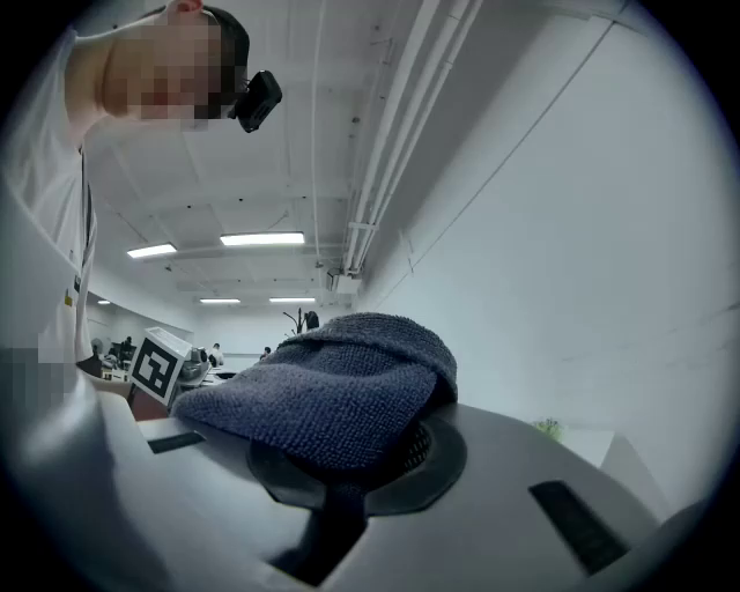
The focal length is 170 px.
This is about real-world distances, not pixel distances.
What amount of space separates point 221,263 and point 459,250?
181.44 inches

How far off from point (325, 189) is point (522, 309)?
273.0 cm

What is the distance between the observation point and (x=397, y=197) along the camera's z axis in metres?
2.21

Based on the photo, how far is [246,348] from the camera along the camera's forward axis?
4.62 meters

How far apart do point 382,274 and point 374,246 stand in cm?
67.9

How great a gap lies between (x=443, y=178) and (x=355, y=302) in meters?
4.18

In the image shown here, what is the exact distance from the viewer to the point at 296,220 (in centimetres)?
280.8

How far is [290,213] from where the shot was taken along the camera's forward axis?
2655 mm

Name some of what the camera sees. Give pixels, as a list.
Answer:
- cloth (328, 393)

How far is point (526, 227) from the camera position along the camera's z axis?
688mm

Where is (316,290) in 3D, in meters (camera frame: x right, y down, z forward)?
(-1.538, -0.194, 4.889)

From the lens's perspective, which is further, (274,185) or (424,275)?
(274,185)

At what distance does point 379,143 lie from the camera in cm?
111.4

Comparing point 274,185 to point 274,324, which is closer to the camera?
point 274,185

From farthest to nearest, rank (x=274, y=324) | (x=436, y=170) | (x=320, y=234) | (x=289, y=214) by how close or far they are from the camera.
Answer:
(x=274, y=324)
(x=320, y=234)
(x=289, y=214)
(x=436, y=170)

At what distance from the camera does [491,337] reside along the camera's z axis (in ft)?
3.09

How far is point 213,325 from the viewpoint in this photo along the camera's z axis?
4444 millimetres

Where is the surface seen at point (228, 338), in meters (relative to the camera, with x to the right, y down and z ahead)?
(-4.409, 1.268, 4.509)
